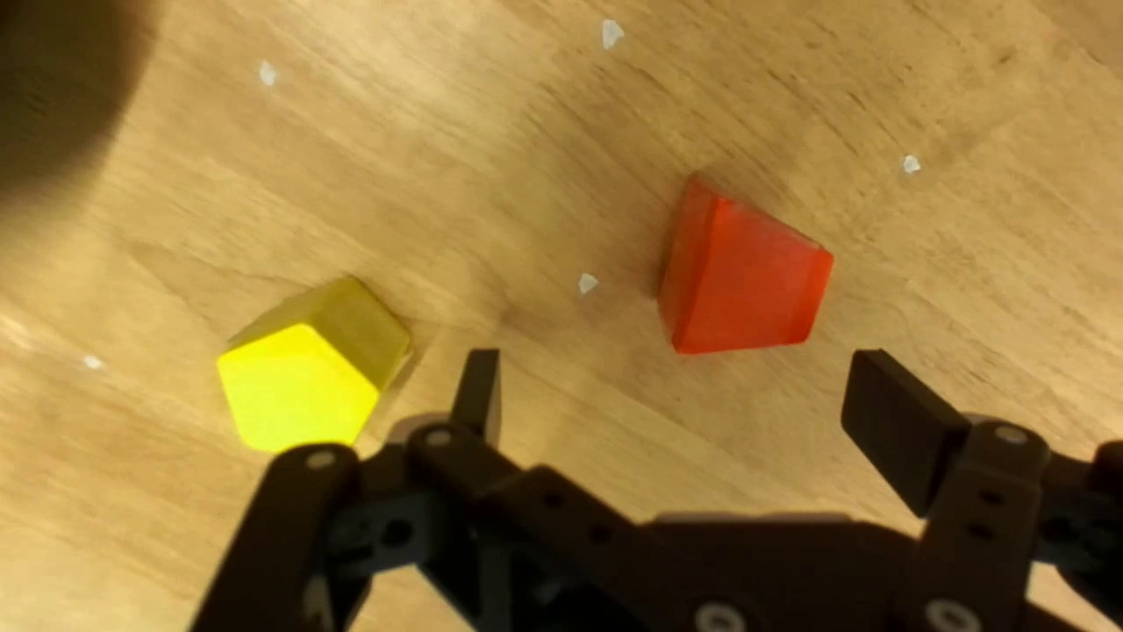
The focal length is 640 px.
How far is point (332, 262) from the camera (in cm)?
19.1
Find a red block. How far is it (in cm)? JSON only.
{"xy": [747, 275], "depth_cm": 15.3}
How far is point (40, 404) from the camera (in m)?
0.204
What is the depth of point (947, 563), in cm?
7.6
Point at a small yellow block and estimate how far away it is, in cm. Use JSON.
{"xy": [310, 365], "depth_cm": 15.7}
